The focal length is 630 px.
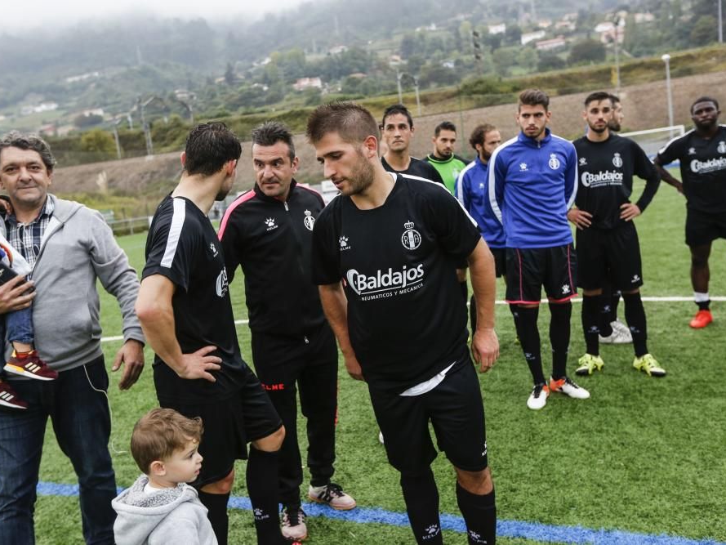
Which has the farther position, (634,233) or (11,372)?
(634,233)

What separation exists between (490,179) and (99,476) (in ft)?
11.6

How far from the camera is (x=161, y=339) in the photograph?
2.56 meters

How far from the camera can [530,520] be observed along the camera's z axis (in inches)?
138

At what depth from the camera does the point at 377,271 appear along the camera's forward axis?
275cm

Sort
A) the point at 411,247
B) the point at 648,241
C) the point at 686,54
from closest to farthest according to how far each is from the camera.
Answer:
1. the point at 411,247
2. the point at 648,241
3. the point at 686,54

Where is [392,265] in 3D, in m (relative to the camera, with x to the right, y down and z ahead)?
(0.13, -0.03, 2.73)

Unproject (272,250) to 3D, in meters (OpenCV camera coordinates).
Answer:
(-0.52, -0.13, 3.57)

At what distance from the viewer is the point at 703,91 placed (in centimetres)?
4085

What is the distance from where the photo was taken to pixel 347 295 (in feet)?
9.66

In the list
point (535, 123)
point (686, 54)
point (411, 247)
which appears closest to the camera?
point (411, 247)

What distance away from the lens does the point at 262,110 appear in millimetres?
52510

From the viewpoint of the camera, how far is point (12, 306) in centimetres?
291

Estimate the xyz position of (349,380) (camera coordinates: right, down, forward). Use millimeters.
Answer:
(-130, 1064, 6194)

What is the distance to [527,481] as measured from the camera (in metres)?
3.92

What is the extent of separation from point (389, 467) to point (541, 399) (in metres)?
1.47

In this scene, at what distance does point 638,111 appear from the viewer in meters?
40.8

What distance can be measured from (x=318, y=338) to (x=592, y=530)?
1.80m

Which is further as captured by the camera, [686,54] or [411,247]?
[686,54]

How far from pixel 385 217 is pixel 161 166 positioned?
37.8 meters

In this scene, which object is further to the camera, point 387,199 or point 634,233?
point 634,233

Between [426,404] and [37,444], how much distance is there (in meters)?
1.91

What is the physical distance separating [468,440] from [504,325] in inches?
184
